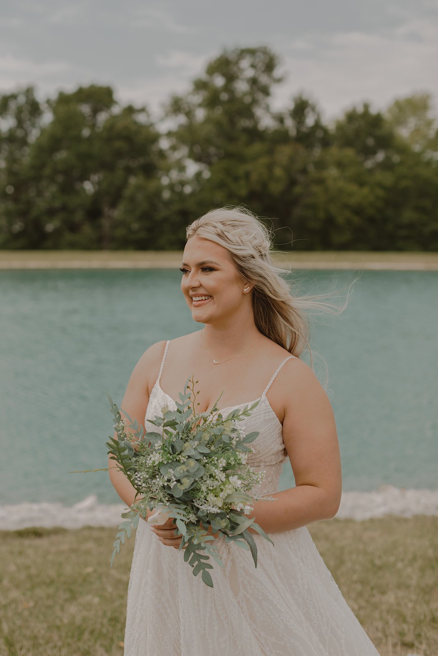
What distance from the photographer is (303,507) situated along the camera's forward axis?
2184mm

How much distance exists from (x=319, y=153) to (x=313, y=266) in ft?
50.8

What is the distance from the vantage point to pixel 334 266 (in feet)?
136

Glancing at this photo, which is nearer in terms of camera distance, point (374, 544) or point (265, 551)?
point (265, 551)

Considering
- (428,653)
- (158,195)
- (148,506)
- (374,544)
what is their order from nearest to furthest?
(148,506), (428,653), (374,544), (158,195)

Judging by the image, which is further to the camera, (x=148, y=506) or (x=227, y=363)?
(x=227, y=363)

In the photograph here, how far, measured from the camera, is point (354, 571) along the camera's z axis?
494cm

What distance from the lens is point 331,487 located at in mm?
2227

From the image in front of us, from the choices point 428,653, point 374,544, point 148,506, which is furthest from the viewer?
point 374,544

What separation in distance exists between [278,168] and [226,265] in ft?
159

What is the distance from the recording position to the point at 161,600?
234cm

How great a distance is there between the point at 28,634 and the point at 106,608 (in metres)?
0.59

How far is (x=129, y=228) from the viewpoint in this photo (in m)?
51.4

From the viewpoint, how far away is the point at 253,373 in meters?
2.36

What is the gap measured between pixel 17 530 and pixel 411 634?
14.4 ft

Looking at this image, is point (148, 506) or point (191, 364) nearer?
point (148, 506)

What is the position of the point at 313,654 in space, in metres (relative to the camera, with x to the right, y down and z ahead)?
(0.33, 1.16, 2.24)

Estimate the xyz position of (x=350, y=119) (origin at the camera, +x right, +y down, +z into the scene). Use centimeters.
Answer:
(1144, -1814, 5531)

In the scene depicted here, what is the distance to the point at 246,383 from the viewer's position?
2.33m

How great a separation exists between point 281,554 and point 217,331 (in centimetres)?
86

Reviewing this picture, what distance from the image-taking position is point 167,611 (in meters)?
2.34

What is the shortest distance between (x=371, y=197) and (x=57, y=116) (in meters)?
26.5

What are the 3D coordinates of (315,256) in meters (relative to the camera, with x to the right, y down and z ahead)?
(7.29, -5.38, 48.00)
